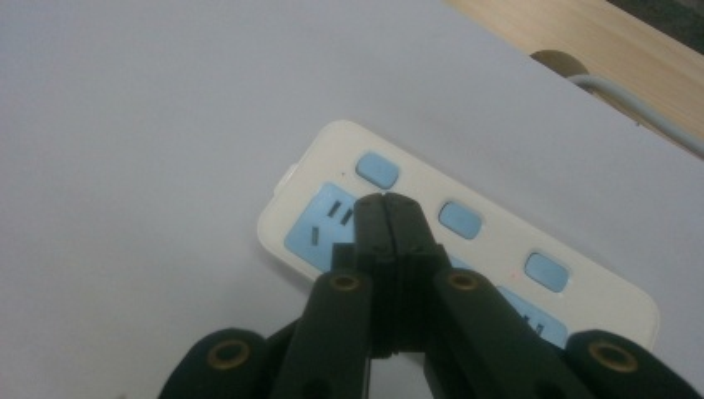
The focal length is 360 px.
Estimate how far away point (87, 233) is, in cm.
17.8
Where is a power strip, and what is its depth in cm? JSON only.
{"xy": [570, 296], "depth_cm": 15.0}
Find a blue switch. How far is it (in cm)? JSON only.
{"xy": [547, 270], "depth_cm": 15.3}
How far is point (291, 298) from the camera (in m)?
0.173
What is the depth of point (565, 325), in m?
0.147
